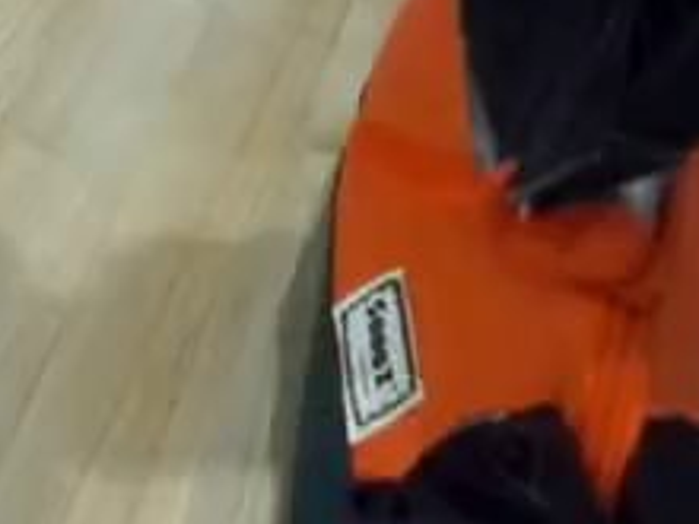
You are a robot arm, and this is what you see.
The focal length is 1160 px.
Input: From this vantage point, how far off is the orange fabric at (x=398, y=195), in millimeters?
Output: Maybe 233 mm.
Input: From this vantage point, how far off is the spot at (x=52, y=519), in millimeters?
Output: Maybe 255 mm.
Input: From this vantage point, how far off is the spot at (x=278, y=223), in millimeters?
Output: Maybe 339 mm.
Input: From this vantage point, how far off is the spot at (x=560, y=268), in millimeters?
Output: Maybe 197 mm.
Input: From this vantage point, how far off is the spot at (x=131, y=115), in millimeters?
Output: Maybe 363 mm.
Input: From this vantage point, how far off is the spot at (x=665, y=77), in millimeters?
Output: Maybe 156 mm.
